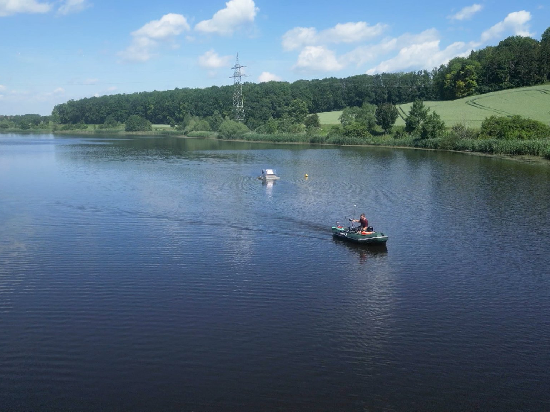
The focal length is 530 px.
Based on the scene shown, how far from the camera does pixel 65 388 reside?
13.2 metres

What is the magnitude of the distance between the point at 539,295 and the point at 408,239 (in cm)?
840

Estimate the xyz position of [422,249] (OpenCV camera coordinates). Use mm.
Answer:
(7124, 2094, 25696)

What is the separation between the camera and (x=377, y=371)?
14.3 meters

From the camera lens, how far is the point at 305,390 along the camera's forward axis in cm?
1336

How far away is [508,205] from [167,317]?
27566 mm

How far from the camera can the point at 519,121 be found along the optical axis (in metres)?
76.3

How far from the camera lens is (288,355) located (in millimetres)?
15017

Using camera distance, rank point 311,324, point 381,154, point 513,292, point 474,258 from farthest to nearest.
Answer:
point 381,154
point 474,258
point 513,292
point 311,324

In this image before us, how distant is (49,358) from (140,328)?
2.86 m

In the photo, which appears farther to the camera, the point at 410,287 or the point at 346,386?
the point at 410,287

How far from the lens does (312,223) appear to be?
30729 mm

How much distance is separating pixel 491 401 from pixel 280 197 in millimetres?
27299

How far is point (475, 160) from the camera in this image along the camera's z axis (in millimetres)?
65976

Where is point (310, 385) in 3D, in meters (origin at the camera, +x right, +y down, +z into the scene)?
(0.91, 4.60, 13.57)

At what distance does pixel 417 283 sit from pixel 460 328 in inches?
162

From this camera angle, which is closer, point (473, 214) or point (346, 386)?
point (346, 386)

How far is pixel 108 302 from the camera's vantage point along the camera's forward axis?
18388 mm

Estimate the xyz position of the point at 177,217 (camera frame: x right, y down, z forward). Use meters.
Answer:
(-5.91, 0.71, 31.94)

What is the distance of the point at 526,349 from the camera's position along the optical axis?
51.4ft

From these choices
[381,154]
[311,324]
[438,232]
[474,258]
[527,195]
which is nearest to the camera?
[311,324]

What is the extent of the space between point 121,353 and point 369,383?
22.6 ft

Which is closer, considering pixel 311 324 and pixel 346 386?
pixel 346 386
